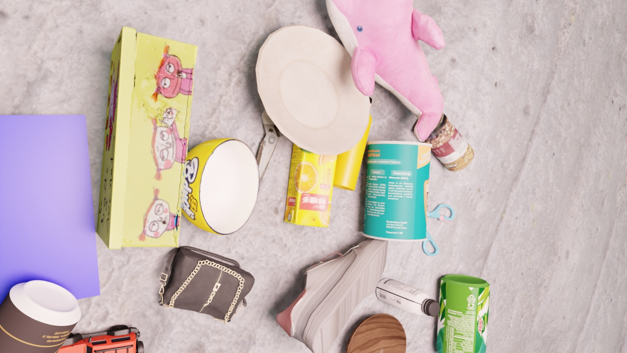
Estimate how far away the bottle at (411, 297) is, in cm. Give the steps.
Endpoints: (376, 286), (439, 310)
Real size ≈ 10.5 cm
Size in the image = √((439 − 376)² + (310 − 286)²) = 67 px
Focal length ≈ 450 px
Distance = focal length × real size ÷ size in the image = 450 × 10.5 ÷ 67 = 70.5 cm
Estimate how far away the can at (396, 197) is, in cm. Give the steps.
Endpoints: (399, 141), (394, 240)
Real size ≈ 15.4 cm
Size in the image = √((399 − 394)² + (240 − 141)²) = 99 px
Distance = focal length × real size ÷ size in the image = 450 × 15.4 ÷ 99 = 70.0 cm
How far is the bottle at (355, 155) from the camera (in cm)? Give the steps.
Endpoints: (371, 115), (350, 190)
Real size ≈ 11.9 cm
Size in the image = √((371 − 350)² + (190 − 115)²) = 78 px
Distance = focal length × real size ÷ size in the image = 450 × 11.9 ÷ 78 = 68.7 cm
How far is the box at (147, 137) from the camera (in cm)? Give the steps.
Endpoints: (155, 36), (135, 246)
Real size ≈ 23.5 cm
Size in the image = √((155 − 135)² + (246 − 36)²) = 211 px
Distance = focal length × real size ÷ size in the image = 450 × 23.5 ÷ 211 = 50.1 cm
